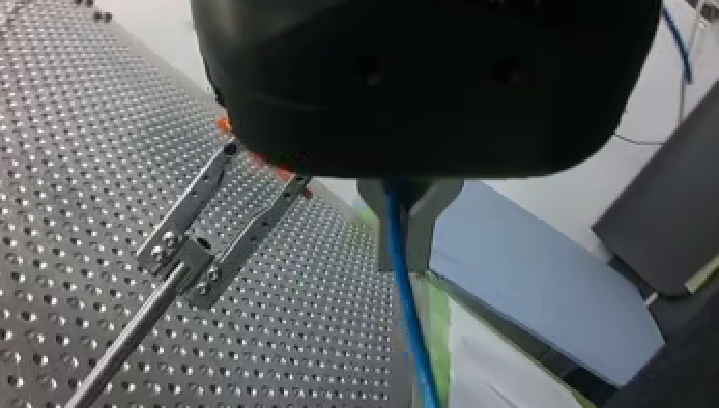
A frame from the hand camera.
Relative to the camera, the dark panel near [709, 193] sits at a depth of 1289 millimeters.
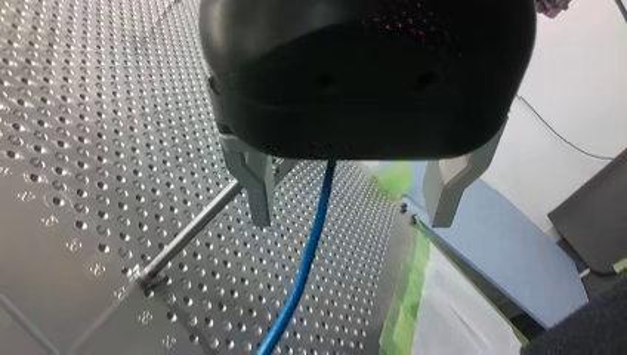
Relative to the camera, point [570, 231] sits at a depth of 1353 millimeters.
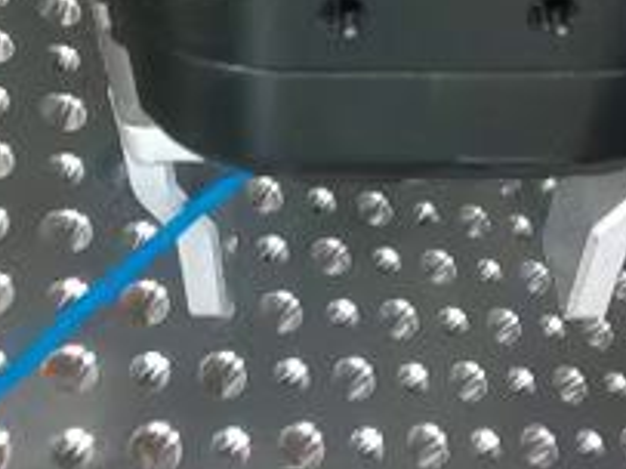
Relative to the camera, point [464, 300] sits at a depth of 211 millimeters.
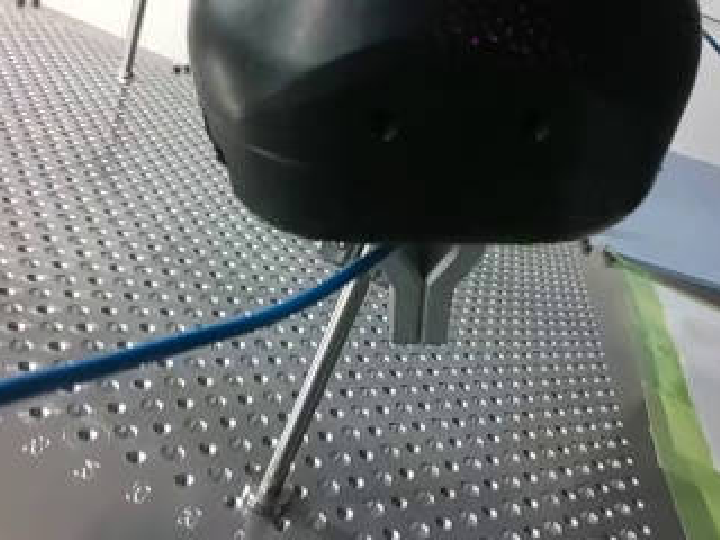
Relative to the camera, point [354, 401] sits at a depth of 338 millimeters.
